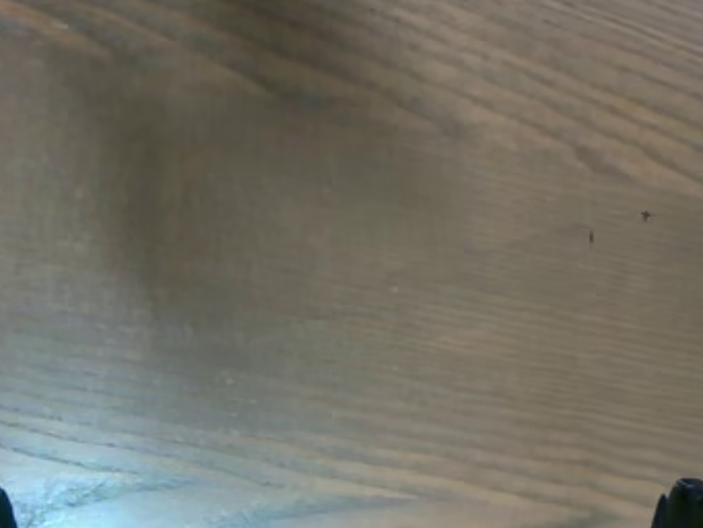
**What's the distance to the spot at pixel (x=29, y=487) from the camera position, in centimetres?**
That's 27cm.

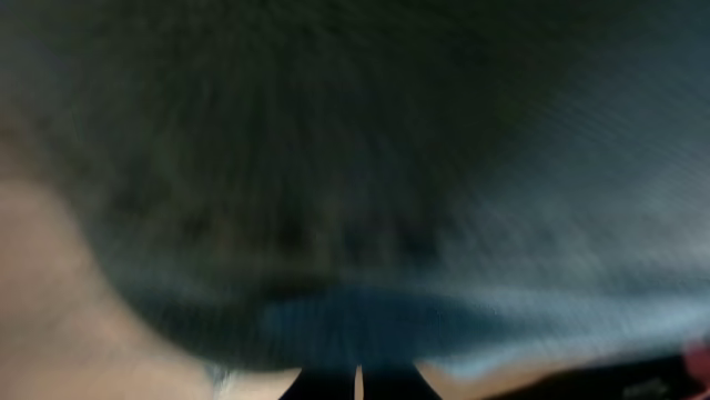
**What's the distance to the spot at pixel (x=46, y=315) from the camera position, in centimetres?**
That's 8cm.

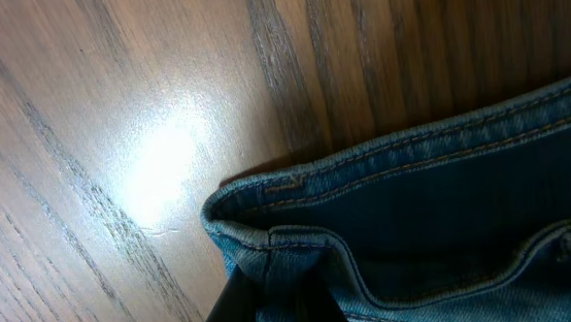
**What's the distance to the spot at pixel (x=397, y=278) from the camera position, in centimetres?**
That's 9cm.

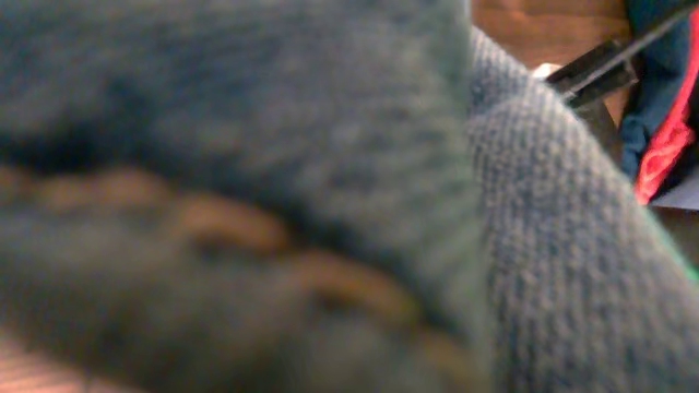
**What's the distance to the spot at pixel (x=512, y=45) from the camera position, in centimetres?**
That's 25cm.

